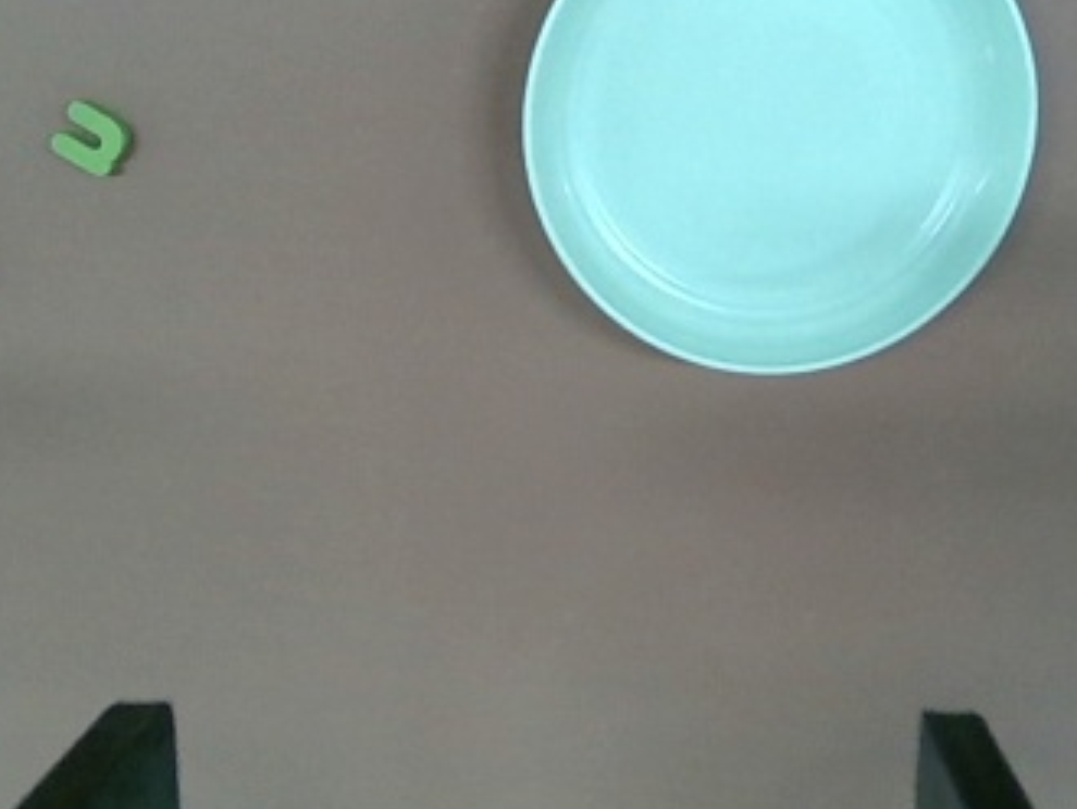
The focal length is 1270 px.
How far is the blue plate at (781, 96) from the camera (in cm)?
49.2
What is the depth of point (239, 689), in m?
0.565
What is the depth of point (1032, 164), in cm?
51.9
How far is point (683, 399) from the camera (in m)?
0.538
